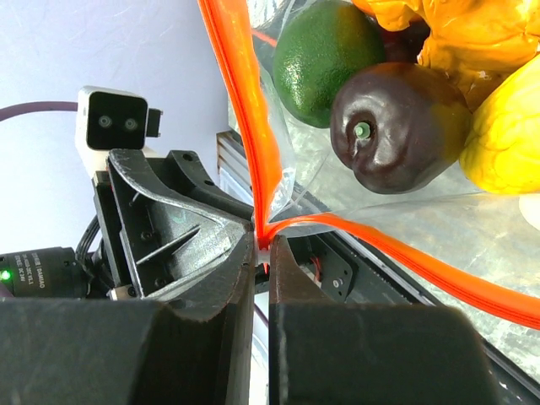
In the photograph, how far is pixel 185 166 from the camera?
22.4 centimetres

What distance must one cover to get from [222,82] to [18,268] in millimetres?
468

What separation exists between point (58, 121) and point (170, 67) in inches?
7.51

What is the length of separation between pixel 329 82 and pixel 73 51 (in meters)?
0.44

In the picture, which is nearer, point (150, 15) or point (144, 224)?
point (144, 224)

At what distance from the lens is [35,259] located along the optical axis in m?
0.23

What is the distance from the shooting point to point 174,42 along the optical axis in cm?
52.2

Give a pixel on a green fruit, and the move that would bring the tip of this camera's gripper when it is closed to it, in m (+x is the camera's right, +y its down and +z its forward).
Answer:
(325, 58), offset (0.034, -0.101, 0.043)

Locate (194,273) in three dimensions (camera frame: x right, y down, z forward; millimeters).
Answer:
(-42, 37, 169)

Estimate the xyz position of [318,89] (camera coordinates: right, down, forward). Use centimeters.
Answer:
(2.5, -6.7, 20.0)

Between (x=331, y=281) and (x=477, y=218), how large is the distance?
22.5 cm

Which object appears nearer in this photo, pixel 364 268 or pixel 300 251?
pixel 364 268

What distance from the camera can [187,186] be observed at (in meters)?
0.21

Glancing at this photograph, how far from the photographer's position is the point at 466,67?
0.17 m

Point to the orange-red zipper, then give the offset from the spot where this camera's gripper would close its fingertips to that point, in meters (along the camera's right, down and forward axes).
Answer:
(245, 94), offset (-0.008, -0.065, -0.006)

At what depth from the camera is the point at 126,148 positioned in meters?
0.24

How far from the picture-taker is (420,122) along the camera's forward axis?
0.15 m

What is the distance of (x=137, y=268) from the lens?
185 millimetres
